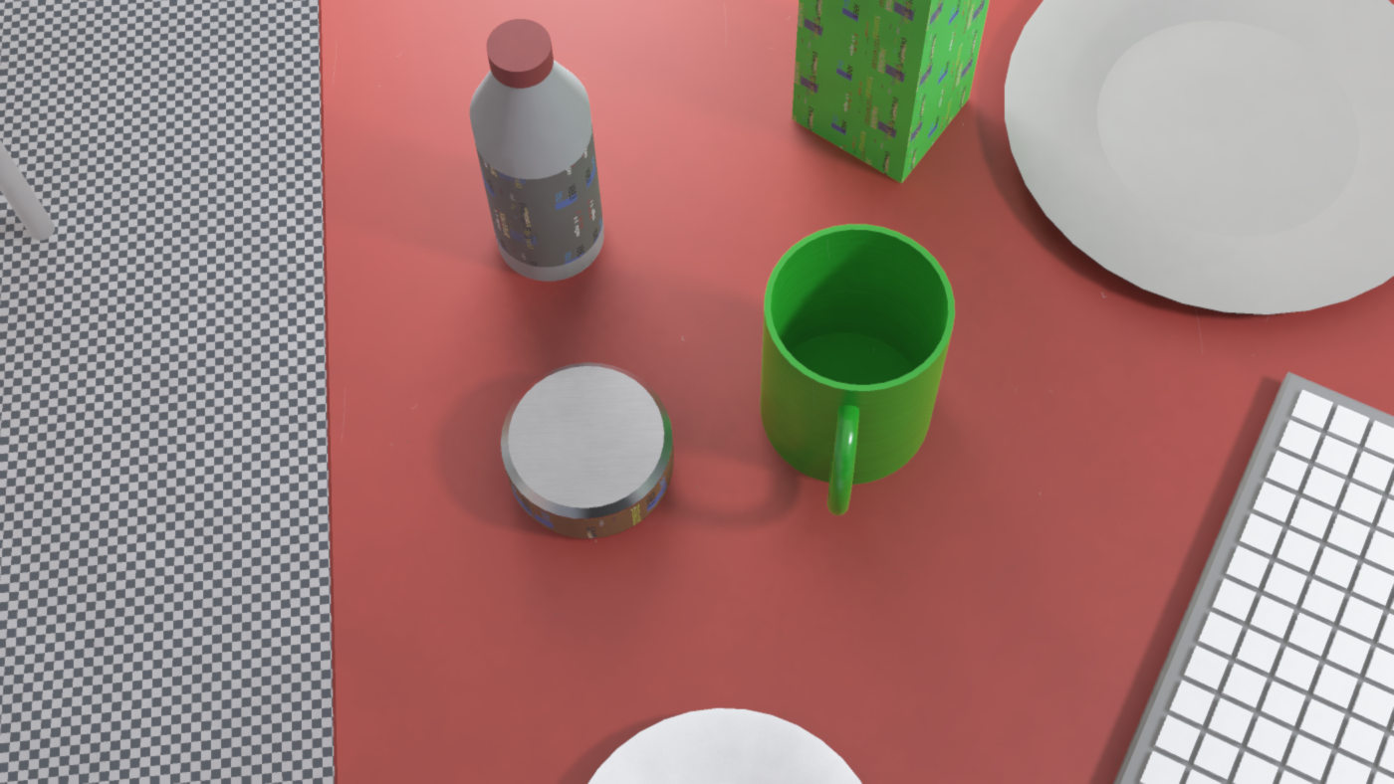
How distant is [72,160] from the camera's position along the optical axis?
203.8cm

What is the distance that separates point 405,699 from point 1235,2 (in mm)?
606

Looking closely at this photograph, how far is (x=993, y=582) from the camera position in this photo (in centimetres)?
89.0

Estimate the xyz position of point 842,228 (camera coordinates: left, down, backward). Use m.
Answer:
(-0.069, -0.078, -0.854)

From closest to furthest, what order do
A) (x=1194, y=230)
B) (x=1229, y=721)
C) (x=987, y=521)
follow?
(x=1229, y=721), (x=987, y=521), (x=1194, y=230)

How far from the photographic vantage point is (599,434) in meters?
0.890

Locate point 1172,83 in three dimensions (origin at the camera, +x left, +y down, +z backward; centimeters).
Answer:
(-26.7, -17.4, -101.4)

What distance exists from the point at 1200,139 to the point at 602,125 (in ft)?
1.088

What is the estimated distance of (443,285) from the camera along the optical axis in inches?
38.12

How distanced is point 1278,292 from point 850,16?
0.269 meters

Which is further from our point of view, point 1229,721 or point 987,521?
point 987,521

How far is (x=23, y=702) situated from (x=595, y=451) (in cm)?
110.2

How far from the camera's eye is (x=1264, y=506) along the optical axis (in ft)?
2.912

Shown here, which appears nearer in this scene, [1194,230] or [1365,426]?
[1365,426]

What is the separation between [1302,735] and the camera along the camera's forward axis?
0.840 meters

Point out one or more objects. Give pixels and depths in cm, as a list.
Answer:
- mug (852, 335): 94.7 cm
- plate (1214, 143): 99.6 cm

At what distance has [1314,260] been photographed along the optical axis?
3.134 ft

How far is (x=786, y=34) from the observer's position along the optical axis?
40.86 inches
